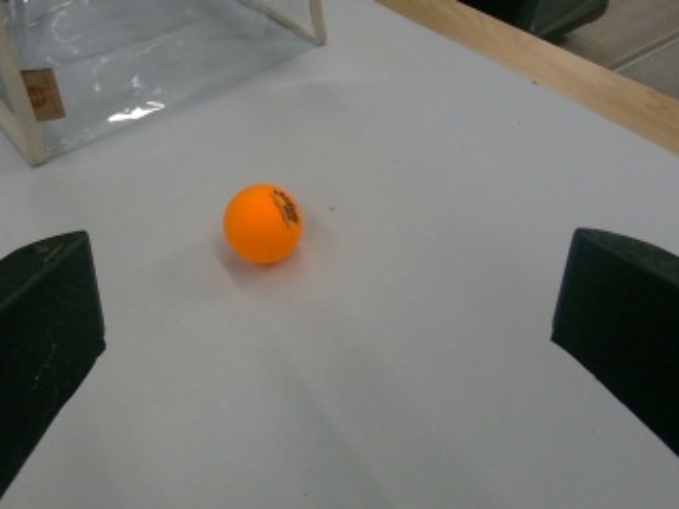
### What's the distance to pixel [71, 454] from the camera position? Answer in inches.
7.0 inches

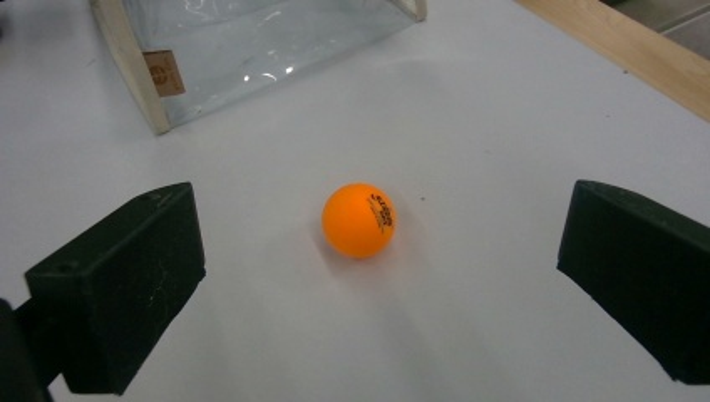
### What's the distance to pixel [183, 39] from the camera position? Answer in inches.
13.0 inches

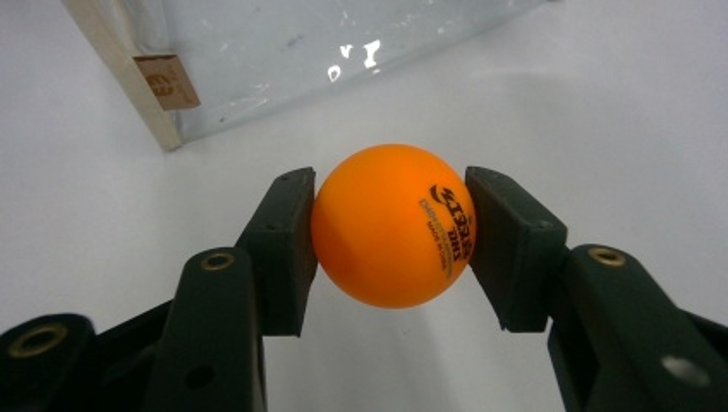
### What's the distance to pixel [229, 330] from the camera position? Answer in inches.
2.2 inches

